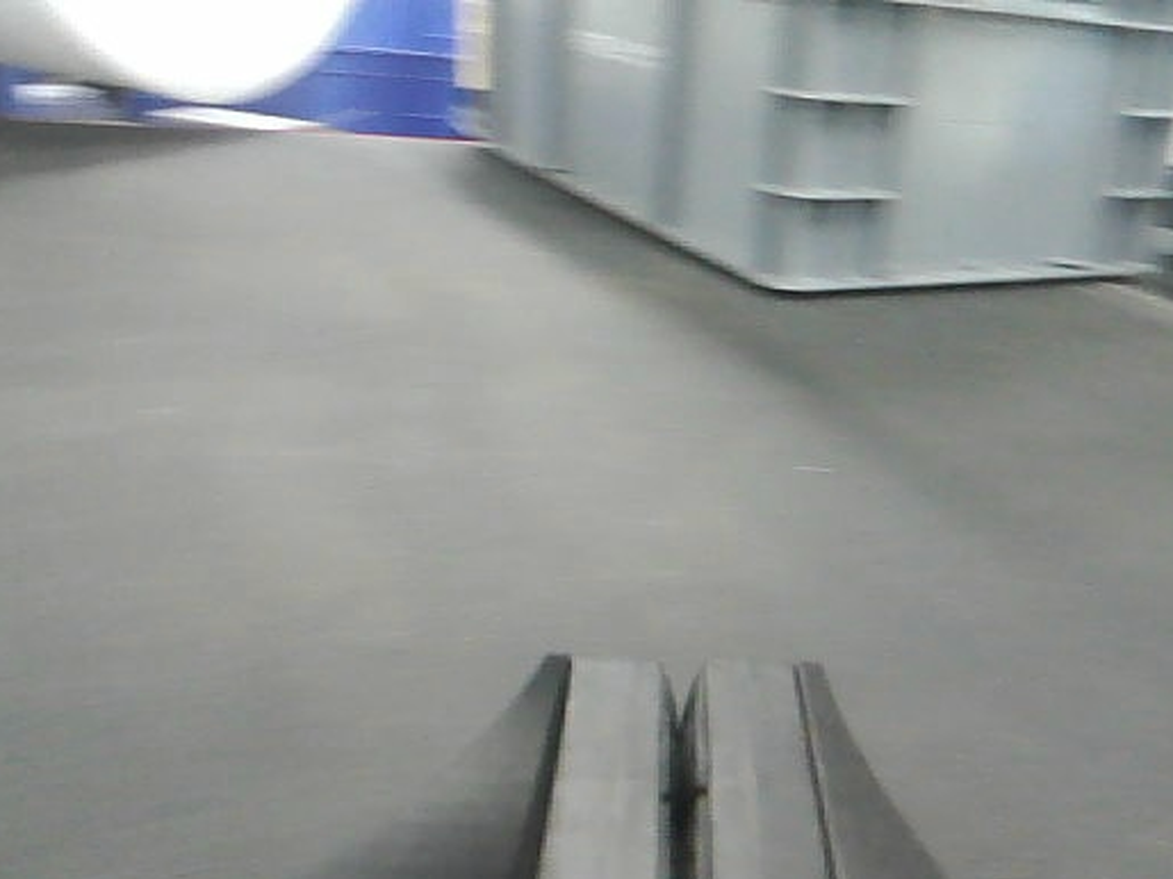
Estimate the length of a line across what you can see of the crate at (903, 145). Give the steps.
Physical size ≈ 62.5 cm
Endpoints: (497, 145), (1165, 145)
Apparent size = 1165 - 497 = 668 px
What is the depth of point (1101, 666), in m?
0.40
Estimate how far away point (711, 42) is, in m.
0.81
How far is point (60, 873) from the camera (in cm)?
26.7
